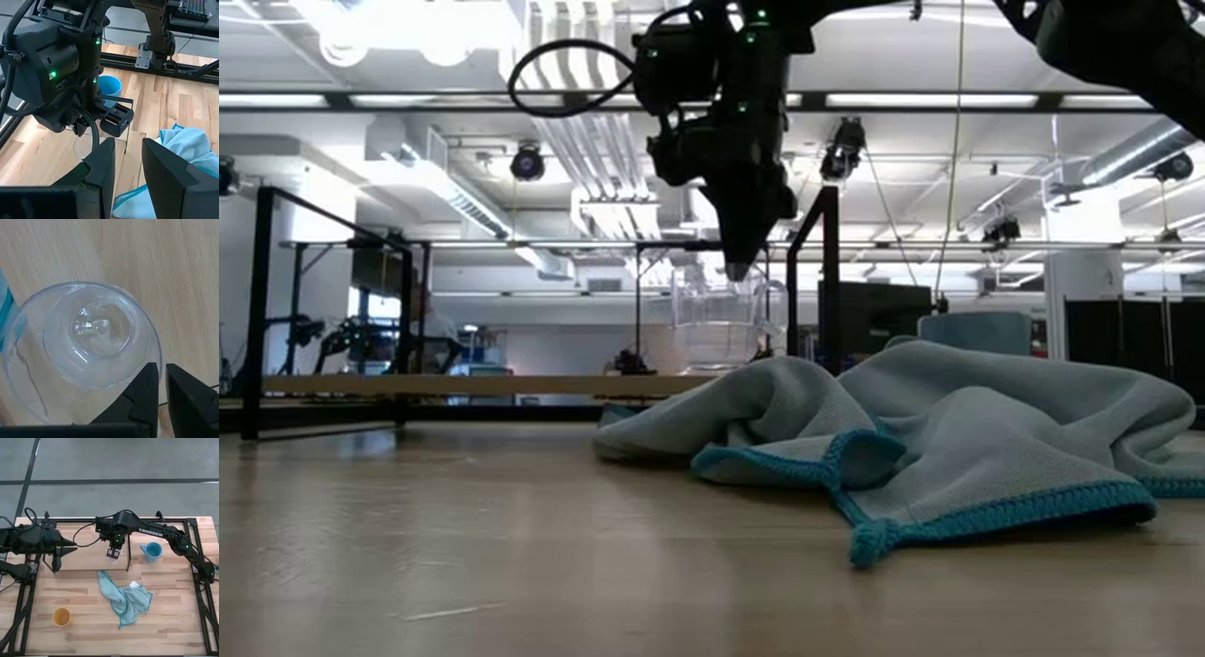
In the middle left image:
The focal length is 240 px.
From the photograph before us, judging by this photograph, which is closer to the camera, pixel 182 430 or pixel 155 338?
pixel 182 430

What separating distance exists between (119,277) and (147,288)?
0.023 m

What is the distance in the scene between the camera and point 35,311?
0.183m

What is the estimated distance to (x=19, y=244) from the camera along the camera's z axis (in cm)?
18.5

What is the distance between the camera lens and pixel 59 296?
18.0 centimetres

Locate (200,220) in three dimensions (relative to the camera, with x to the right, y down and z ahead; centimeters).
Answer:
(6.7, -8.0, 16.9)

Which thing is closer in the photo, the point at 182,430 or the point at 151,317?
the point at 182,430

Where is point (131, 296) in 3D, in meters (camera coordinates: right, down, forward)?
(0.017, -0.025, 0.184)

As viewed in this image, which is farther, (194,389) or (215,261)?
(215,261)

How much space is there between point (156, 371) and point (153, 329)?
9.1cm

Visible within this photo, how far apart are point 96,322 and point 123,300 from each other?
0.026 meters

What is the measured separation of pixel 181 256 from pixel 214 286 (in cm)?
3.5

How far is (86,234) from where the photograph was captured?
17.9 centimetres

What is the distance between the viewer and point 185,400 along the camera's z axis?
7.2 centimetres

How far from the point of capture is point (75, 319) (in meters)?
0.176

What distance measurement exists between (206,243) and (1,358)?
0.713 feet

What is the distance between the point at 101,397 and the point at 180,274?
120mm

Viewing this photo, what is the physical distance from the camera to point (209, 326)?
18.3 centimetres

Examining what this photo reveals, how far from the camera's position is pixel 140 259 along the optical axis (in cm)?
17.8

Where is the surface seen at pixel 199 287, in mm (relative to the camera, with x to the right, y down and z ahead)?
(70, -32, 178)

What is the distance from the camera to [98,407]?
207mm
